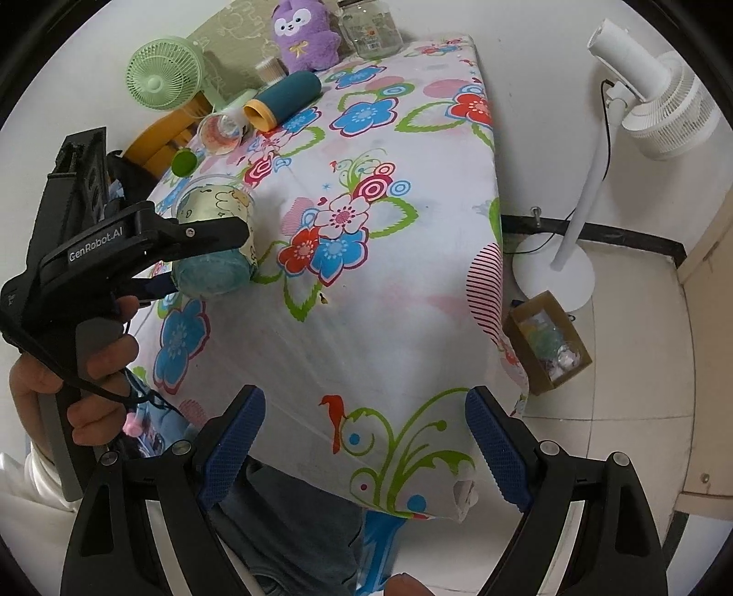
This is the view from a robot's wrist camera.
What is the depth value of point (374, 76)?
30.5 cm
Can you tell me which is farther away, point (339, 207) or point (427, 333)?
point (339, 207)
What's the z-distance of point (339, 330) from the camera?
15.6 cm
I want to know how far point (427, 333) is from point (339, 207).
11.8 cm
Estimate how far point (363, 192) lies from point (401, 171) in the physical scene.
3.4 cm
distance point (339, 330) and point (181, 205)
15.3 cm
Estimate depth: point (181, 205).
16.7 cm
